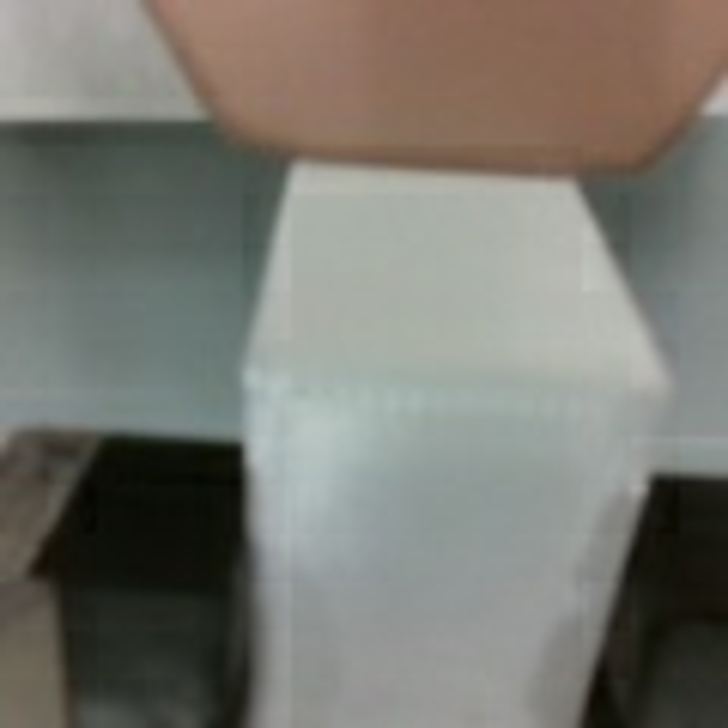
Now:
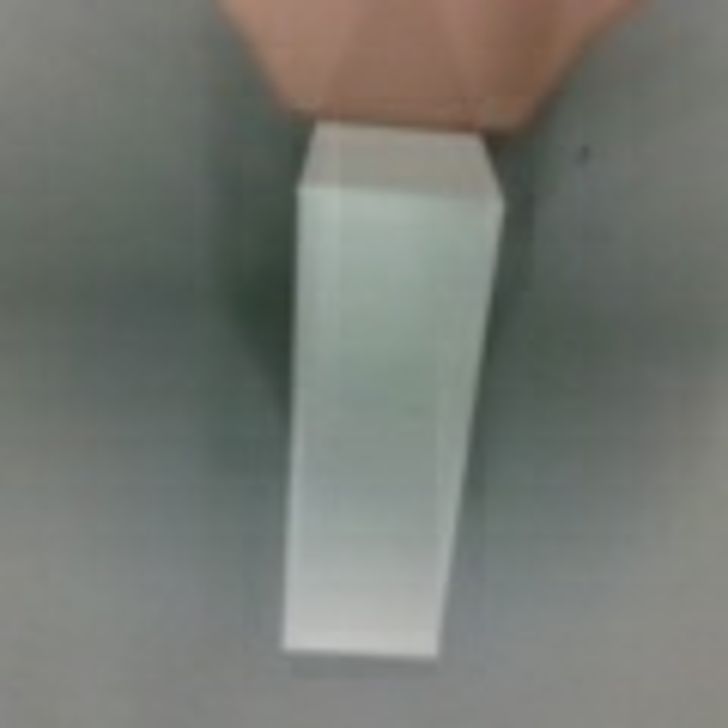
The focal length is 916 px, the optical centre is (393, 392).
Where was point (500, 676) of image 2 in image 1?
out of view
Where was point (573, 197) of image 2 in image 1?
out of view
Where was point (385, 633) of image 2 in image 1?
out of view
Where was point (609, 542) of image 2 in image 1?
out of view
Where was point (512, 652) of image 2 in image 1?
out of view
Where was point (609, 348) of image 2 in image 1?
out of view
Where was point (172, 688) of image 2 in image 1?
out of view
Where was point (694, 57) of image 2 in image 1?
out of view
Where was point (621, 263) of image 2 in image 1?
out of view
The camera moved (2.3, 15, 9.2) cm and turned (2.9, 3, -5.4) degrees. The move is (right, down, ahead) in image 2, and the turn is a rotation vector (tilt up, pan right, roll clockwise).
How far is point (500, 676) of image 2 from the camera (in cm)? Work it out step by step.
Match in image 1: out of view, so can't triangulate
Estimated depth: about 16.9 cm
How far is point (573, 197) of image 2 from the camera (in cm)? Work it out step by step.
Match in image 1: out of view, so can't triangulate
Estimated depth: about 12.8 cm
